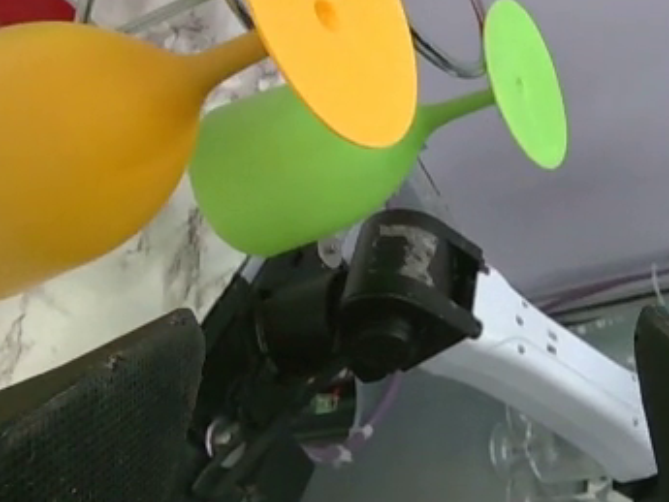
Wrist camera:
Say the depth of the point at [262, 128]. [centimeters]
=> 35.2 centimeters
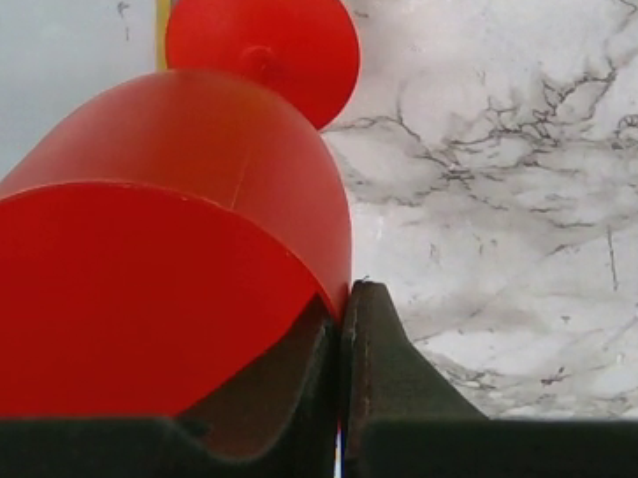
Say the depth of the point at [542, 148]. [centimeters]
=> 29.9 centimeters
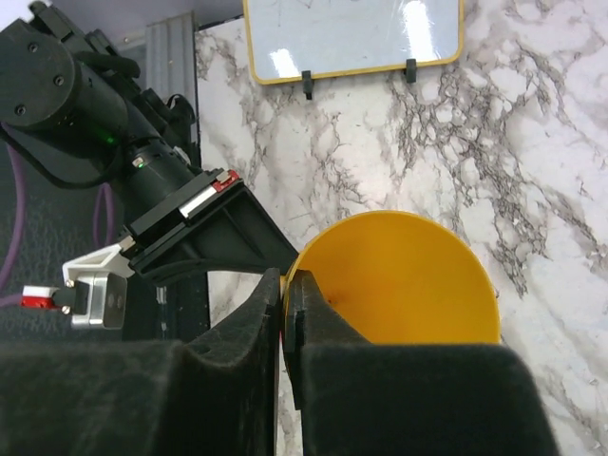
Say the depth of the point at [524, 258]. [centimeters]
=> 43.0 centimeters
